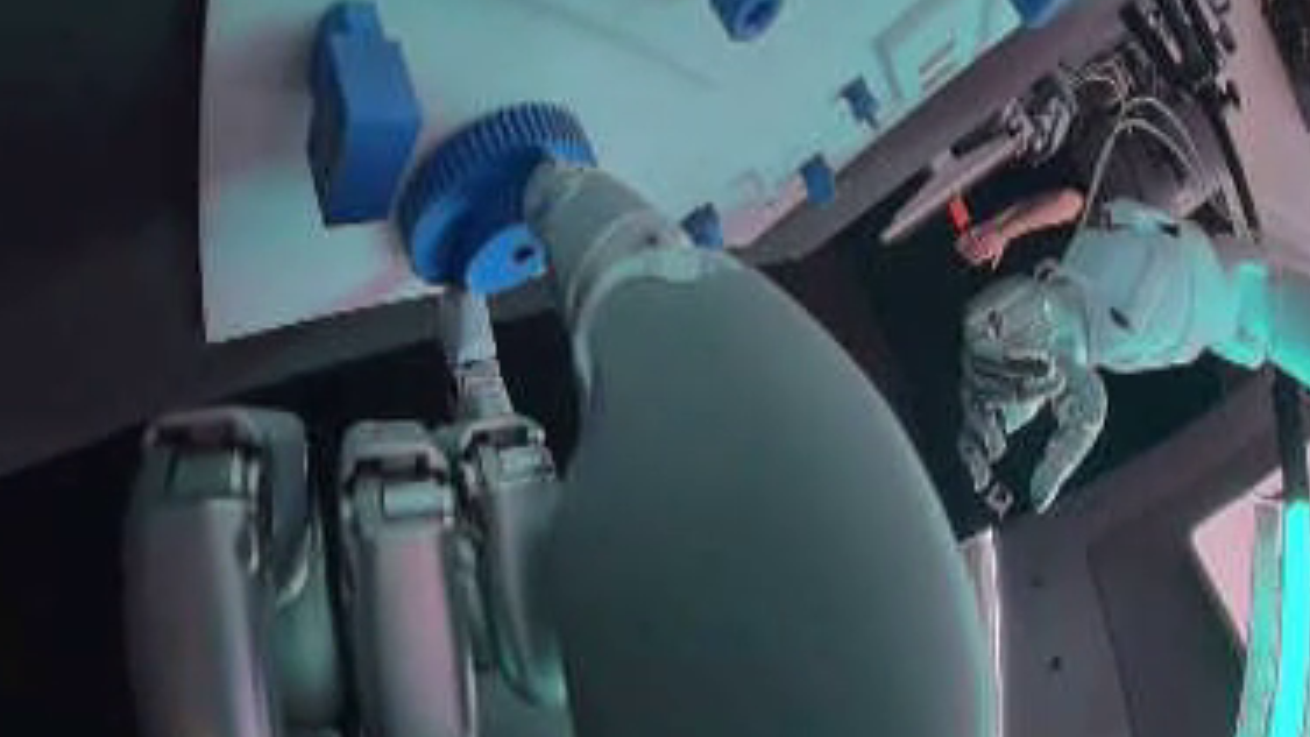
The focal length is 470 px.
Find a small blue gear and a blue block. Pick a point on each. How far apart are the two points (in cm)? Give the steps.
Small blue gear: at (462, 204), depth ≈ 11.9 cm
Blue block: at (365, 117), depth ≈ 5.8 cm
Offset across the image ≈ 0.8 cm
Depth offset = 11.9 - 5.8 = 6.1 cm
Straight-line distance = √(offset across the image² + depth offset²) = √(0.8² + 6.1²) = 6.2 cm
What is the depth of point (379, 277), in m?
0.143
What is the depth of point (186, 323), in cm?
10.9
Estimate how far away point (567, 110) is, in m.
0.117
